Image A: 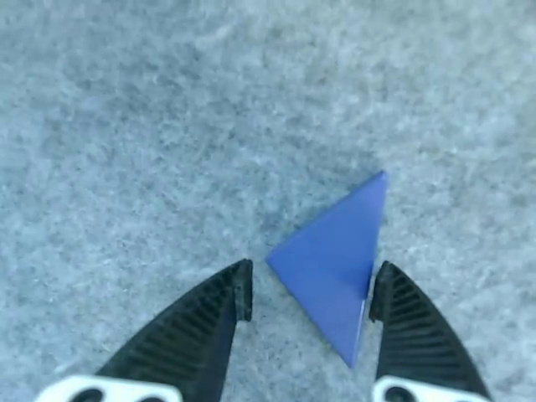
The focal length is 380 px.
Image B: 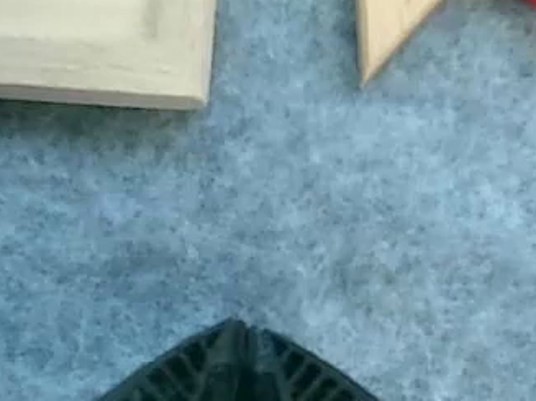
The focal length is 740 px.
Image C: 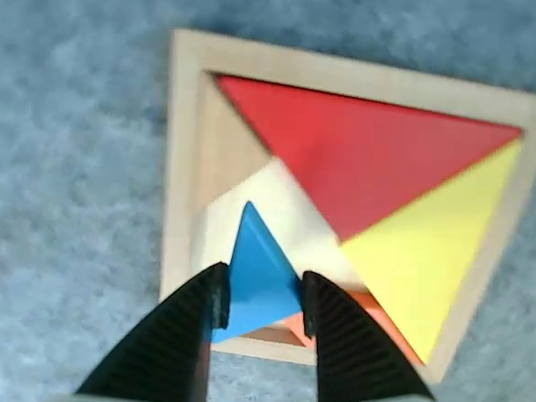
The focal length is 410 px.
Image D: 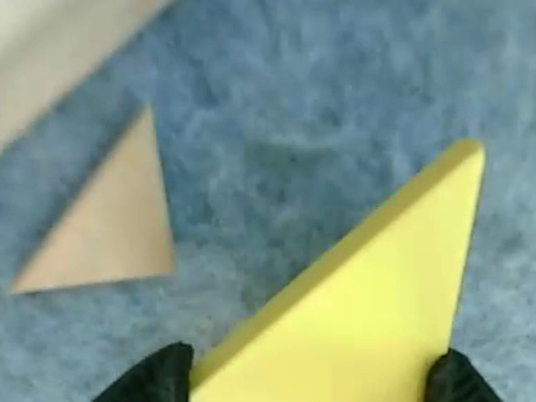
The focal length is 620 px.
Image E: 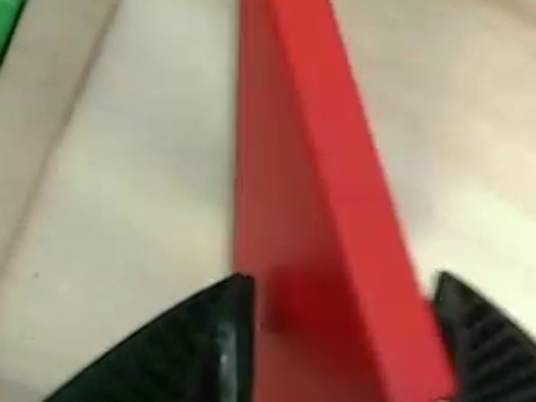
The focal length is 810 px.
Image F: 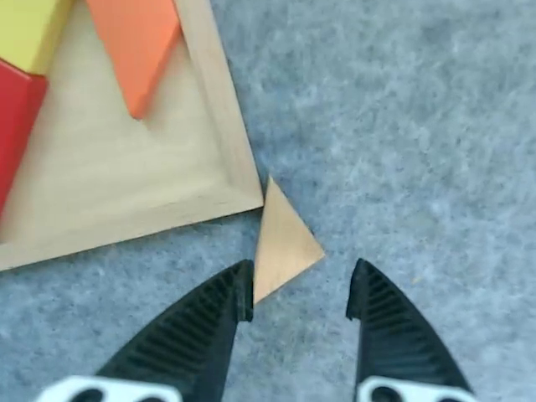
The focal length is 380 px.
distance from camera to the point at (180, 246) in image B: 13.8 centimeters.
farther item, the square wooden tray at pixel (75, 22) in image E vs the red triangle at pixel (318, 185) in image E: The square wooden tray.
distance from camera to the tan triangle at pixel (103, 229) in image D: 12.4 centimeters.
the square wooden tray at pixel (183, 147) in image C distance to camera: 13.6 centimeters.
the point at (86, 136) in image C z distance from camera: 14.2 centimeters.
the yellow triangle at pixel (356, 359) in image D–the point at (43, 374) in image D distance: 7.7 centimeters.
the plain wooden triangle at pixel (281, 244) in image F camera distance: 14.0 centimeters.
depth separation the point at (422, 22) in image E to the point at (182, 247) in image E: 2.1 centimeters.
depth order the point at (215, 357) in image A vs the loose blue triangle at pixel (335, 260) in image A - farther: The loose blue triangle at pixel (335, 260) in image A.
